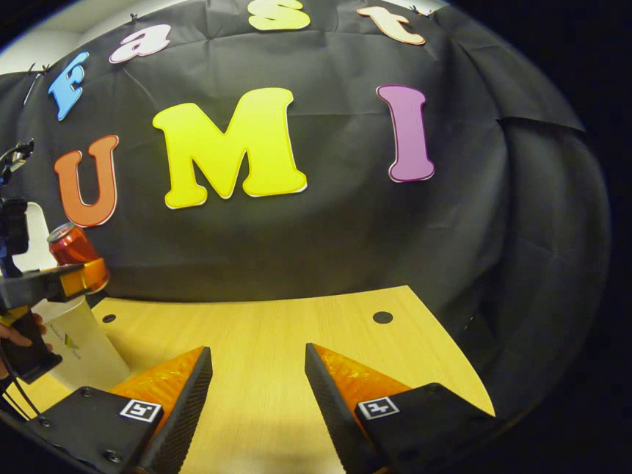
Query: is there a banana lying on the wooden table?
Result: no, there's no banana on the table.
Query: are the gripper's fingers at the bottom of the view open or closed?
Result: they're open
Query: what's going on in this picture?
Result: a gripper with orange and black fingers points over a light wooden table towards a black cloth backdrop with colorful letters on it, while another gripper at the left holds a red can near a white container.
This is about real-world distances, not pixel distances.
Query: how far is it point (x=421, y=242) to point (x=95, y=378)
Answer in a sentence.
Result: Measured point to point, point (x=421, y=242) and point (x=95, y=378) are 0.886 m apart.
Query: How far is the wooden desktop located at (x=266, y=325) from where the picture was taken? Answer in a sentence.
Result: The wooden desktop located at (x=266, y=325) is at a depth of 0.559 m.
